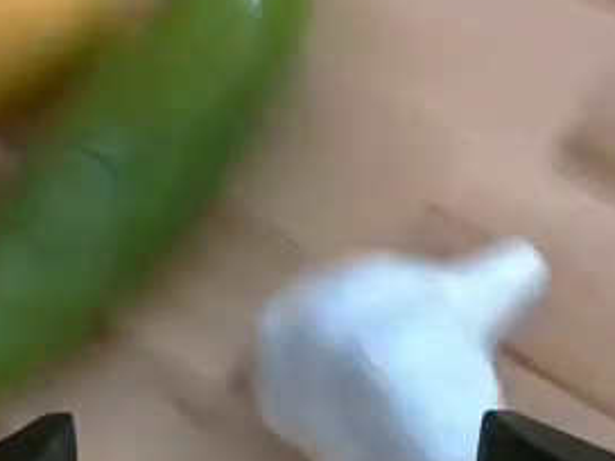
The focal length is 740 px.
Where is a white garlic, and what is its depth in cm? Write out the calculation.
Location: (390, 373)
Opposite edges: (264, 307), (499, 388)
Size in pixels = √((499 − 264)² + (388 − 307)²) = 249 px
Actual size ≈ 5.4 cm
Depth = focal length × actual size / size in pixels = 740 × 5.4 / 249 = 16.0 cm
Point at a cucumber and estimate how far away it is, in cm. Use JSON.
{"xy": [84, 168], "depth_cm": 17.8}
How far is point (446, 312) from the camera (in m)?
0.162
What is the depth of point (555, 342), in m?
0.188
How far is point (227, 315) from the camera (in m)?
0.208
